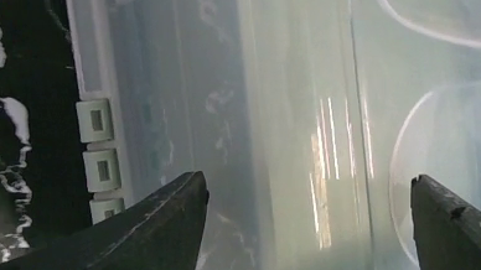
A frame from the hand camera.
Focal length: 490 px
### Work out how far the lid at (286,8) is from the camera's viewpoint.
133 mm

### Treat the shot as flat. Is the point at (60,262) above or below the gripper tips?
below

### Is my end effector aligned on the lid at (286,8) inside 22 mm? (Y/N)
N

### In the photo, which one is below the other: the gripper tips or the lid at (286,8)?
the gripper tips

